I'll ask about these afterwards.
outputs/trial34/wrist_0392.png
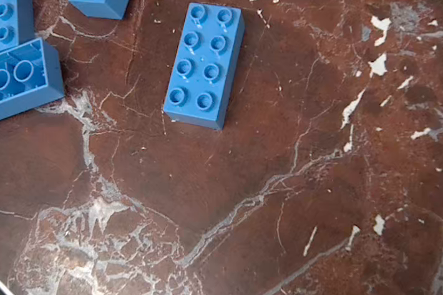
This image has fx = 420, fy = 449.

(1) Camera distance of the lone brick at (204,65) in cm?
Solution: 23.7
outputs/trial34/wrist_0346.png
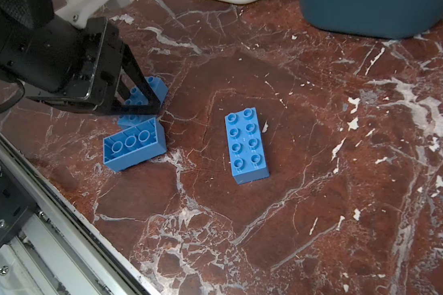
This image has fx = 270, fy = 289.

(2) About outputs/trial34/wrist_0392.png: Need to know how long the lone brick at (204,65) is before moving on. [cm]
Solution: 6.4
